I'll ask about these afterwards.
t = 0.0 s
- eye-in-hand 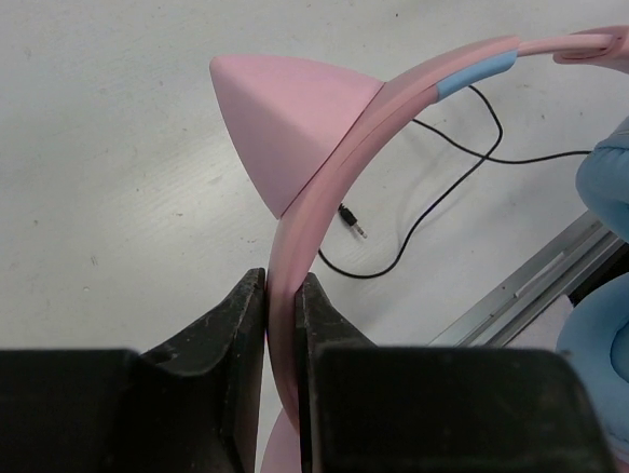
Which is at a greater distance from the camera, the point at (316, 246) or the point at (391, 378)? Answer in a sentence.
The farther one is the point at (316, 246).
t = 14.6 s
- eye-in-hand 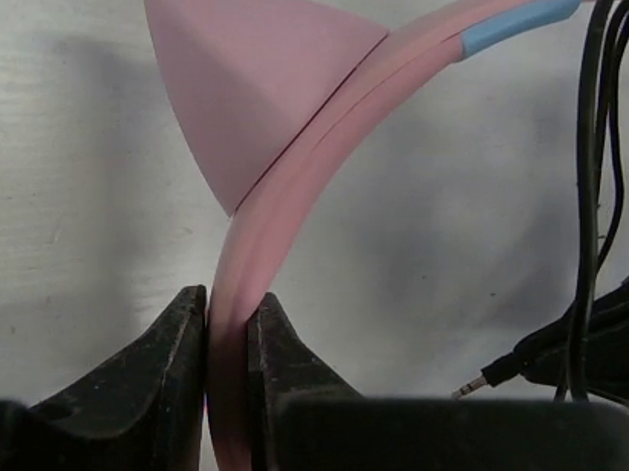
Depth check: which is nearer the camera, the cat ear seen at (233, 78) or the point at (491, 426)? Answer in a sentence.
It's the point at (491, 426).
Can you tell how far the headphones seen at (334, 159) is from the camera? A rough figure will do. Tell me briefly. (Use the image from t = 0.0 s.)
Close to 12 centimetres.
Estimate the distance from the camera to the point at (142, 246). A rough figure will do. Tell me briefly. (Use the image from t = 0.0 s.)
Around 30 centimetres.
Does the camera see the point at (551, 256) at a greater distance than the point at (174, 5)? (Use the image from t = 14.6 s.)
Yes.
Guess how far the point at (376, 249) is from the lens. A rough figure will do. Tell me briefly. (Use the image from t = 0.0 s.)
Roughly 36 centimetres.
